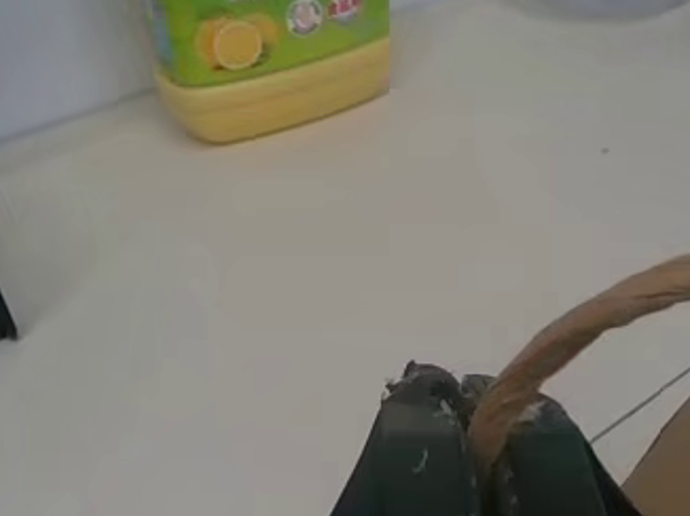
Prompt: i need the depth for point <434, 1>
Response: 0.687 m

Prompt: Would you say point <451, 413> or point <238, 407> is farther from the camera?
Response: point <238, 407>

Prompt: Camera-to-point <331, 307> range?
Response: 0.382 m

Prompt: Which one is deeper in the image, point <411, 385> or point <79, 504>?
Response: point <79, 504>

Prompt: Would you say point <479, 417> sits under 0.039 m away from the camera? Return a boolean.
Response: false

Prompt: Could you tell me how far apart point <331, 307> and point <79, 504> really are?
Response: 0.138 m

